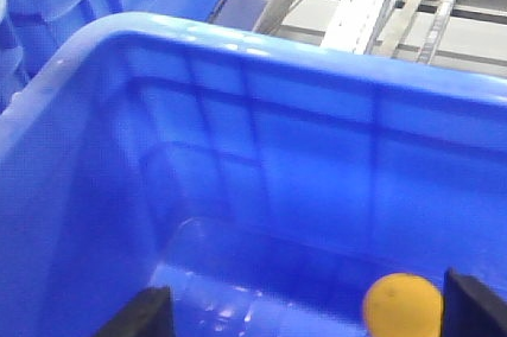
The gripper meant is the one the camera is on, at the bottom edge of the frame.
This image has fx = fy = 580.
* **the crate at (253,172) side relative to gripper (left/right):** left
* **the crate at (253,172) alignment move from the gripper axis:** 2.6 centimeters to the left, 4.7 centimeters down
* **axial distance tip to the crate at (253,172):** 20.5 centimeters
